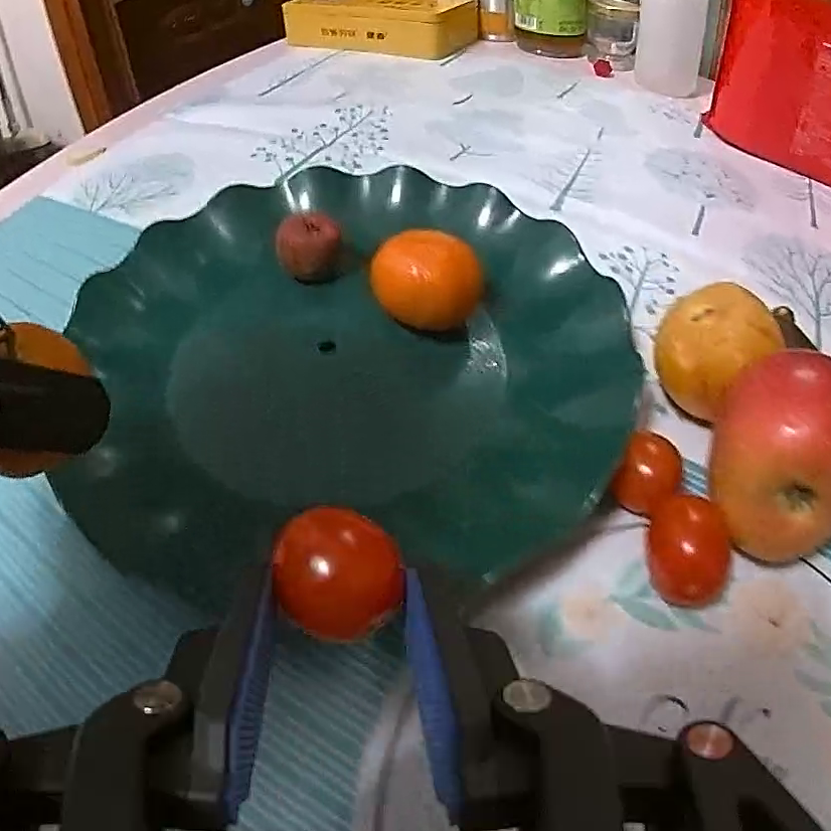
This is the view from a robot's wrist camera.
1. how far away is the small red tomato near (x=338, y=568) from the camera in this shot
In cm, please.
11.6 cm
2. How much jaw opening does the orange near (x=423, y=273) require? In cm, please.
4.5 cm
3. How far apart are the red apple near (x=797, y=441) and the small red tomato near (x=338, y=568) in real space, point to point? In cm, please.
14.1 cm
